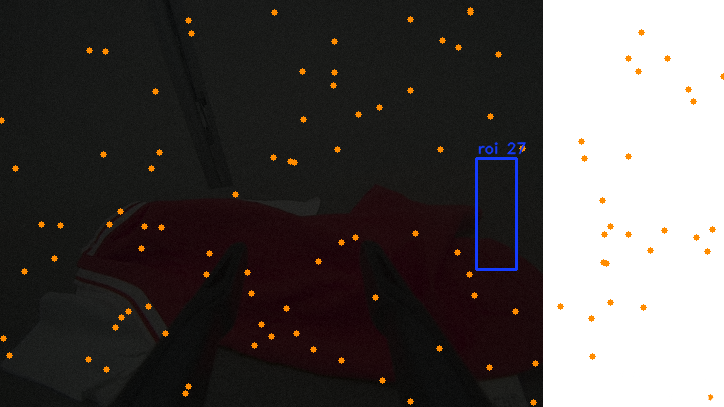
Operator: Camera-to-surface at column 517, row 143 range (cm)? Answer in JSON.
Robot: {"value_cm": 65}
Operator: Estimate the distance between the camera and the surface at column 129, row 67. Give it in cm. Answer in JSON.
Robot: {"value_cm": 72}
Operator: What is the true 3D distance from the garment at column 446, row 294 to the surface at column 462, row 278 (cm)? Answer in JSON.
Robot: {"value_cm": 2}
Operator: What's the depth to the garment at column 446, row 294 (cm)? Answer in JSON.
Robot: {"value_cm": 17}
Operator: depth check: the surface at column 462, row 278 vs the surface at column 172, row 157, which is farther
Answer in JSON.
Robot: {"value": "surface at column 172, row 157"}
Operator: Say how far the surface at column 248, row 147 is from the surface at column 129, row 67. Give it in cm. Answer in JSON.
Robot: {"value_cm": 33}
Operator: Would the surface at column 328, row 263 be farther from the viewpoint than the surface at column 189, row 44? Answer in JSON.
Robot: {"value": false}
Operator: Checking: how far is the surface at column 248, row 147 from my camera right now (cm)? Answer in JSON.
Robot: {"value_cm": 78}
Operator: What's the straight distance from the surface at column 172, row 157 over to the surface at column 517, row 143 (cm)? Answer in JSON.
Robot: {"value_cm": 91}
